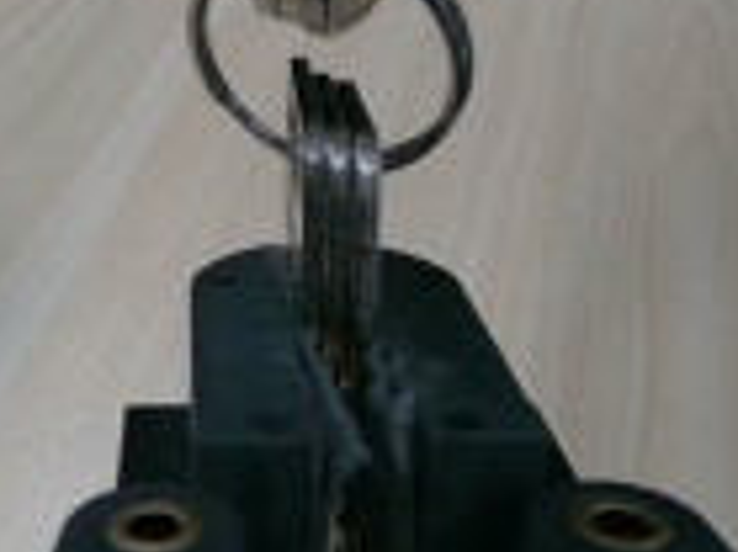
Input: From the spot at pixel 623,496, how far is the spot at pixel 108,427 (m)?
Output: About 0.146 metres, straight-line.
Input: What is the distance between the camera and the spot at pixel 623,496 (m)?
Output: 0.078 metres from the camera.
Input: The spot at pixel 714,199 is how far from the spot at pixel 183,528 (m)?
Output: Roughly 0.236 metres.
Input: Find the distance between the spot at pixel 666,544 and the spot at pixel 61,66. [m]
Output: Somewhere around 0.245 metres.
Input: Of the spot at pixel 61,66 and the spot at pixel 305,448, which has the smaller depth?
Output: The closer one is the spot at pixel 305,448.
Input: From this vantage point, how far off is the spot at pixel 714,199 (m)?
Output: Somewhere near 0.286 metres.
